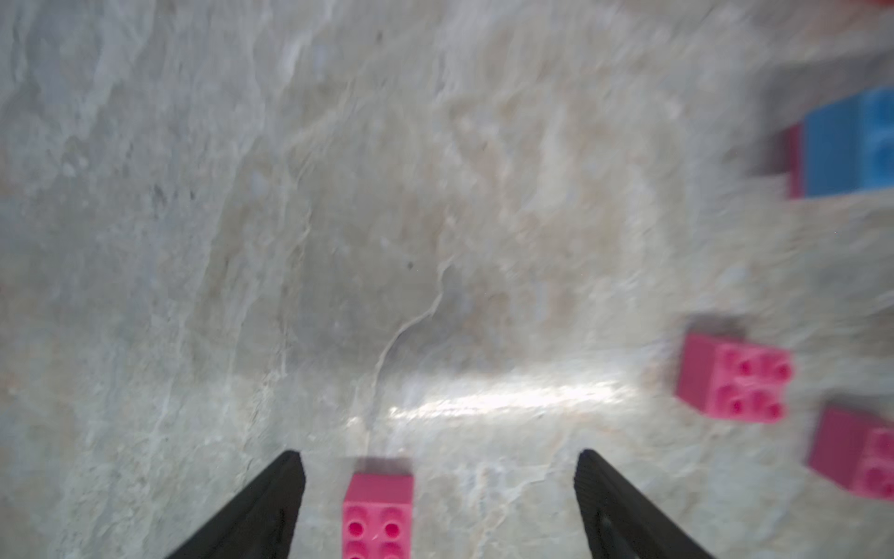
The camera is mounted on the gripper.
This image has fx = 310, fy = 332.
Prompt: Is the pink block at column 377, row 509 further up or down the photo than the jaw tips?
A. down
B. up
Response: A. down

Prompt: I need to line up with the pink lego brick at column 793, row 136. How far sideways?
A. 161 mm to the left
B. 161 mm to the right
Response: B. 161 mm to the right

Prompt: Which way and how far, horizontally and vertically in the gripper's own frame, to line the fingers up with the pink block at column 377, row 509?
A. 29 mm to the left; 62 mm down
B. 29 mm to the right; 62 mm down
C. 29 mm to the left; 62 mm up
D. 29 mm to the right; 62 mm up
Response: A. 29 mm to the left; 62 mm down

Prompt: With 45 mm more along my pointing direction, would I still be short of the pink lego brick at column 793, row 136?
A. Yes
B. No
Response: A. Yes

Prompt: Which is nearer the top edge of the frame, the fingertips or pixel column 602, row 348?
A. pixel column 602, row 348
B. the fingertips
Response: A. pixel column 602, row 348

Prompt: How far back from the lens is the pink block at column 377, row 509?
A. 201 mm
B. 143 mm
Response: B. 143 mm

